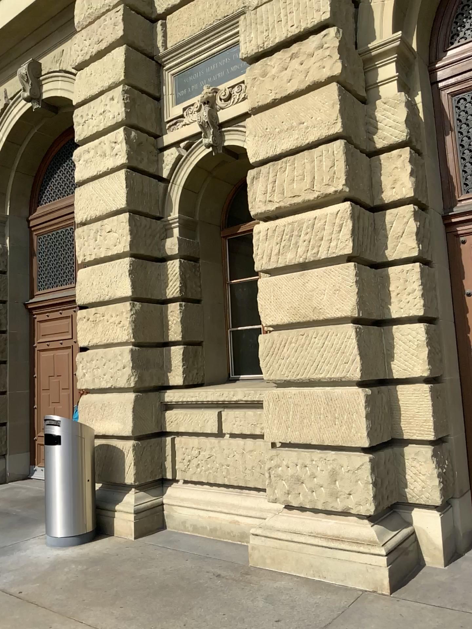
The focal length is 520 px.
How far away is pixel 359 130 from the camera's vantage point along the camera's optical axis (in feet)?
14.8

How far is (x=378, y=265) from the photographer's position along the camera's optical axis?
4.45 meters

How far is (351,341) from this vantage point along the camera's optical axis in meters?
4.28

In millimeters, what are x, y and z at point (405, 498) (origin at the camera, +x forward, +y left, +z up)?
(4414, -1438, -1611)

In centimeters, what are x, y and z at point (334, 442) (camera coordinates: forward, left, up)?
(422, -80, -109)

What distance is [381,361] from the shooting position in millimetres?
4398

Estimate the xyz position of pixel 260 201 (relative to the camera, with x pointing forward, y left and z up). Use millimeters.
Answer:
(4598, -225, 933)

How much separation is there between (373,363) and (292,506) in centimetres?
138

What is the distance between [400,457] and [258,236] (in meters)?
2.24

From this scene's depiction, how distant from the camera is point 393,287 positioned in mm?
4461

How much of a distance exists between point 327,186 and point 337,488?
2453 millimetres

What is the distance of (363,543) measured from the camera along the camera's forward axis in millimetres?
3844

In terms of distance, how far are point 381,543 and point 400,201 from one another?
2.74 metres

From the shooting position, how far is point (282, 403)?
14.6 feet

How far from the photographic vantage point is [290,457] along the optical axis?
14.3ft

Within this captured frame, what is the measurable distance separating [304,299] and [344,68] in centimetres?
198

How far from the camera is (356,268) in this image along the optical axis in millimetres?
4453
